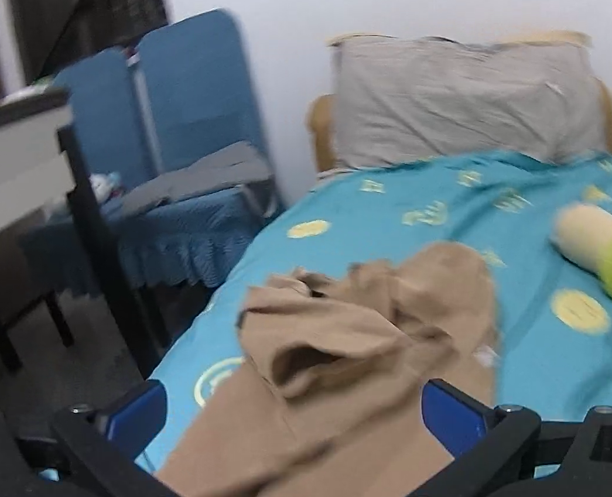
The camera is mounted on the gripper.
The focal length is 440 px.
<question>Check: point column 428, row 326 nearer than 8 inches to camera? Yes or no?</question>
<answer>no</answer>
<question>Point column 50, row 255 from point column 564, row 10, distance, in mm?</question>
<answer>1683 millimetres</answer>
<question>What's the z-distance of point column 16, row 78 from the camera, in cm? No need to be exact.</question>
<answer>159 centimetres</answer>
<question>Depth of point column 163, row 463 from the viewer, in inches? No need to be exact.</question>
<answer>12 inches</answer>
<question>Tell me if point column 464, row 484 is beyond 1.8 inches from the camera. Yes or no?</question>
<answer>yes</answer>
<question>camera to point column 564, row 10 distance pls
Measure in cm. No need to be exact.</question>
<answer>92 centimetres</answer>
